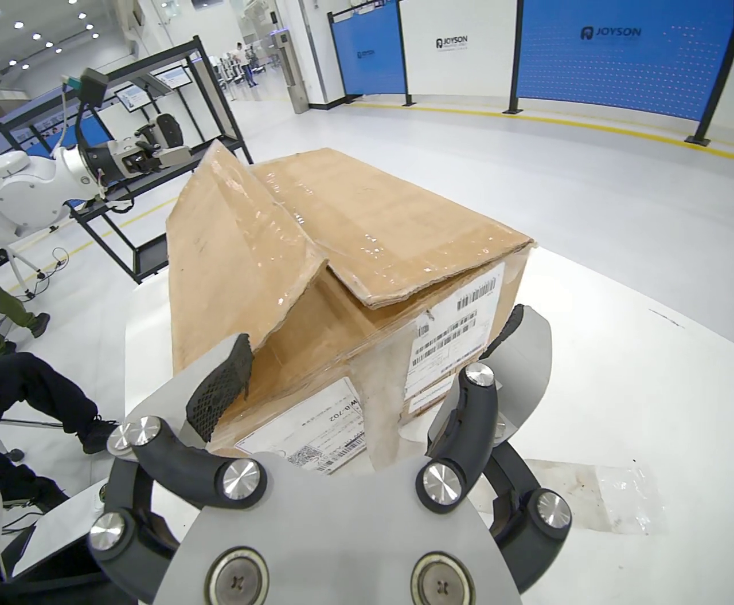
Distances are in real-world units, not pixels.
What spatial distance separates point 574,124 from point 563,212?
1.35 m

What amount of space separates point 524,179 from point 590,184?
352 millimetres

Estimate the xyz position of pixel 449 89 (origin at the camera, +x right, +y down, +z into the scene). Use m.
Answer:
(1.089, -2.273, 2.902)

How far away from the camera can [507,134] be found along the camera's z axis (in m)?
2.14

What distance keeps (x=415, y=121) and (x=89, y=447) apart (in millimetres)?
3521

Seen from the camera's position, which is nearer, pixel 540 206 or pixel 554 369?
pixel 554 369

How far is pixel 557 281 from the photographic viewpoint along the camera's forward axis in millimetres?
341

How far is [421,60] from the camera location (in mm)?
2984

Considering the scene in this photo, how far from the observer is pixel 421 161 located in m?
2.14

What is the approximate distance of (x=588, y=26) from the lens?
1.67 m

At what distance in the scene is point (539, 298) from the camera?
33.2 centimetres

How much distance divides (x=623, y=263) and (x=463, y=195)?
2.970 feet

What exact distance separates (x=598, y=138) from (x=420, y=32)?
7.400ft

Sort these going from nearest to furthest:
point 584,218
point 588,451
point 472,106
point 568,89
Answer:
point 588,451 < point 584,218 < point 568,89 < point 472,106

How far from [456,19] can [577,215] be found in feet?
8.21

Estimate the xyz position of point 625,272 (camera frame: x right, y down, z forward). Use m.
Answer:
(1.113, -0.089, 1.028)

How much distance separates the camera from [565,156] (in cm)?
171.0

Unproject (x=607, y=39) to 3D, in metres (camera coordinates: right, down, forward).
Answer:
(1.808, -1.791, 1.626)

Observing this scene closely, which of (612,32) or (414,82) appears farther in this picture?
(414,82)

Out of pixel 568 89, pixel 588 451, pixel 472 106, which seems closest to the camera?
pixel 588 451

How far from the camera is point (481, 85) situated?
2603 millimetres

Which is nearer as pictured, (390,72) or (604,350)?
(604,350)

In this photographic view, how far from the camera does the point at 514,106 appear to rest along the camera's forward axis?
2434 millimetres
